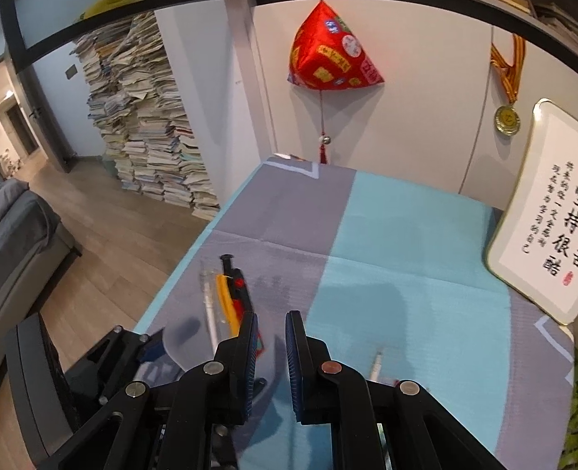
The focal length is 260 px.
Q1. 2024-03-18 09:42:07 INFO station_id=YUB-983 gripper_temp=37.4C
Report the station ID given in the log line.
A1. YUB-983

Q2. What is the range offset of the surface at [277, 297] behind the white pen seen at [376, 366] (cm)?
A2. 6.5

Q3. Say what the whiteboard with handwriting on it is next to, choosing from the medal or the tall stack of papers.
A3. The medal

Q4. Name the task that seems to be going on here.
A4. Picking up or sorting pens

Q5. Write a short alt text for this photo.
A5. A black robot gripper reaches over a blue and grey cloth-covered table with pens and markers, near a tall stack of papers.

